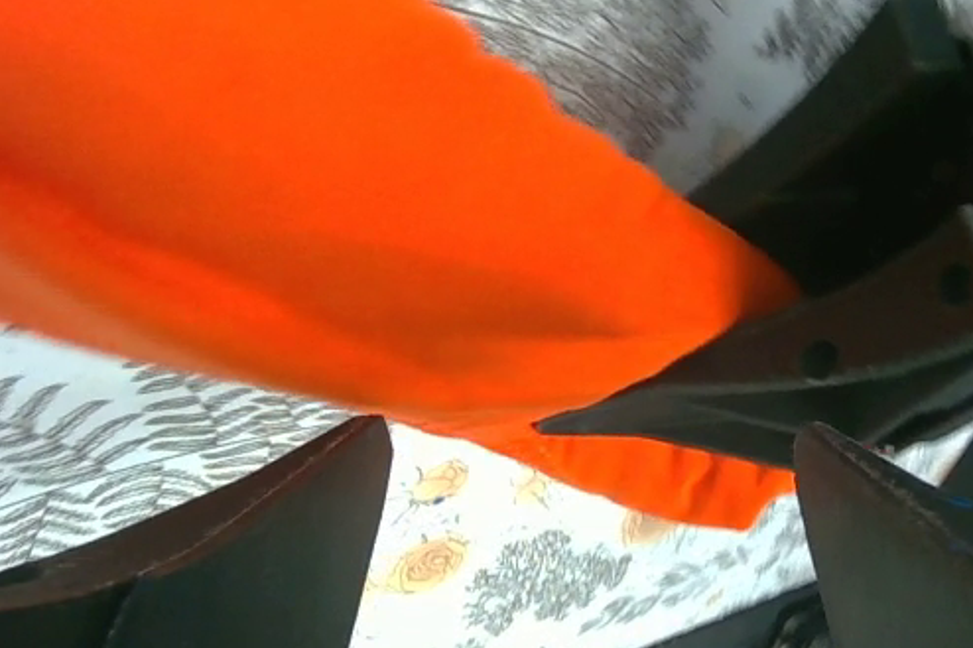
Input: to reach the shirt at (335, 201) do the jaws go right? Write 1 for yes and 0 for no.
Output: 0
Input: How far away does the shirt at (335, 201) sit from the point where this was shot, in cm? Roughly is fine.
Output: 12 cm
